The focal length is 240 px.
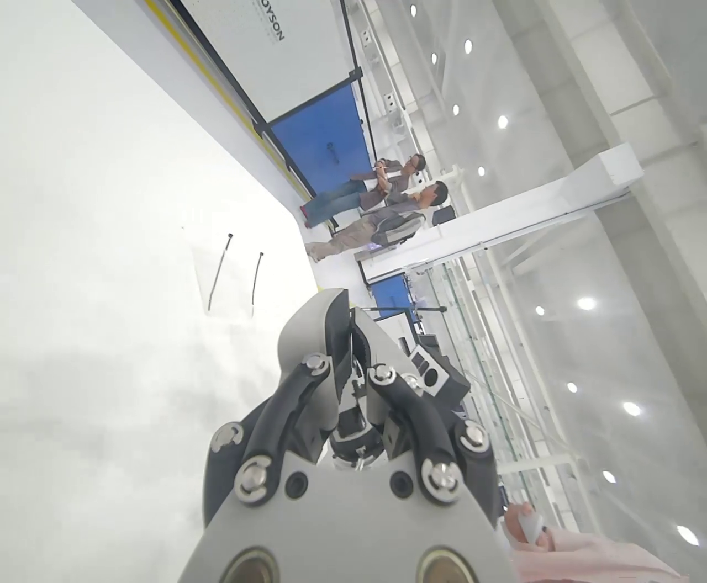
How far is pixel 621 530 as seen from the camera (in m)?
3.099

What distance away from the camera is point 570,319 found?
311.3cm

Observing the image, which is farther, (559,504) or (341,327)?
(559,504)

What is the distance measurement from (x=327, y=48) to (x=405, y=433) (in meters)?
2.267

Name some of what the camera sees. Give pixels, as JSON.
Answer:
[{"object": "spare ties", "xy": [217, 273]}]

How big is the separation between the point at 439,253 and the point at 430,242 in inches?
7.16

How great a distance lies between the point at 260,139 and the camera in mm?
2354

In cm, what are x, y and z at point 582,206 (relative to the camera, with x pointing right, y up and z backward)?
(226.0, 79.9, -231.1)

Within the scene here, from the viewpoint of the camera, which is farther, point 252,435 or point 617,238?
point 617,238

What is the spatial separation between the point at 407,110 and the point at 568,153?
8.625 ft

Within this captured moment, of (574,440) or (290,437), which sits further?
(574,440)

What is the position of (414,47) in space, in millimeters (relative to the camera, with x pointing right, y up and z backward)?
(1197, 4043, -4072)

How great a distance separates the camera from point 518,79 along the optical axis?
9.284 ft

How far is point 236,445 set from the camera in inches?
2.69

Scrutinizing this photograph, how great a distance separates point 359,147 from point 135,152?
2.678 m

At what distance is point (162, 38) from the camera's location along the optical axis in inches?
56.49

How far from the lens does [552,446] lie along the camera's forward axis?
11.854 ft

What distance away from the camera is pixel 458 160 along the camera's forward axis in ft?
13.415
